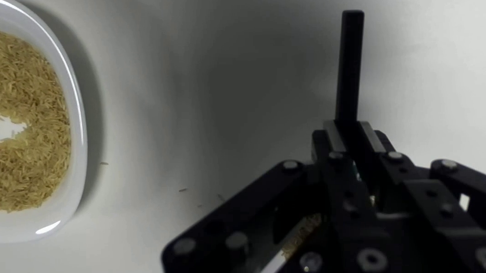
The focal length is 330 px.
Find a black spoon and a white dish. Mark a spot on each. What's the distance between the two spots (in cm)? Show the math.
Black spoon: pixel (350, 67), depth ≈ 16.2 cm
White dish: pixel (76, 126), depth ≈ 27.5 cm
Difference across the image ≈ 20.9 cm
Depth difference = 27.5 − 16.2 = 11.3 cm
Total distance = √(difference across the image² + depth difference²) = √(20.9² + 11.3²) = 23.8 cm
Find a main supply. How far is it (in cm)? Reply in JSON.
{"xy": [41, 145], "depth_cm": 29.1}
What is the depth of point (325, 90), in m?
0.271
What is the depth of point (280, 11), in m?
0.261
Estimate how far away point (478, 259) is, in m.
0.074
